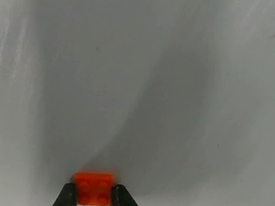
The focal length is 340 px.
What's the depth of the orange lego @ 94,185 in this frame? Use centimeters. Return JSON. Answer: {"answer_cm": 14.0}
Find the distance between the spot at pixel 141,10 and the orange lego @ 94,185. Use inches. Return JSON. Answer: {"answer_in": 2.8}
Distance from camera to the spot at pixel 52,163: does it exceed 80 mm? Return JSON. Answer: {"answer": true}
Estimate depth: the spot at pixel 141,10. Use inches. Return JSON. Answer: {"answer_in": 4.4}
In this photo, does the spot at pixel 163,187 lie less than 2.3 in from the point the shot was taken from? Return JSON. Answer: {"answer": false}
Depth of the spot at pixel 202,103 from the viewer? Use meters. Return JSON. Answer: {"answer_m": 0.129}
